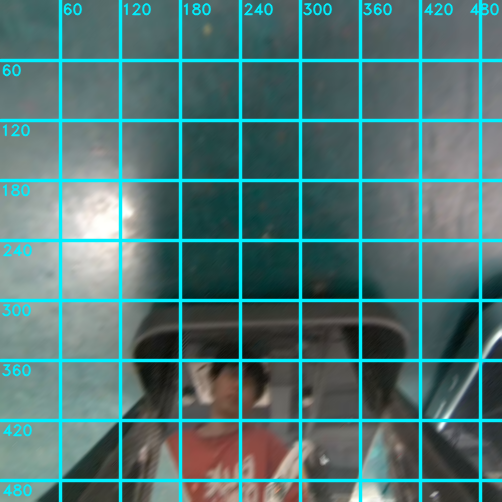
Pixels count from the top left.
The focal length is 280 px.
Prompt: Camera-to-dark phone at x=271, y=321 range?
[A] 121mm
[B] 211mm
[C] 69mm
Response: [C] 69mm

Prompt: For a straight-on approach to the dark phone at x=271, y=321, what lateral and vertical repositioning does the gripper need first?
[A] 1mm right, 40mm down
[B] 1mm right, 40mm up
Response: [B] 1mm right, 40mm up

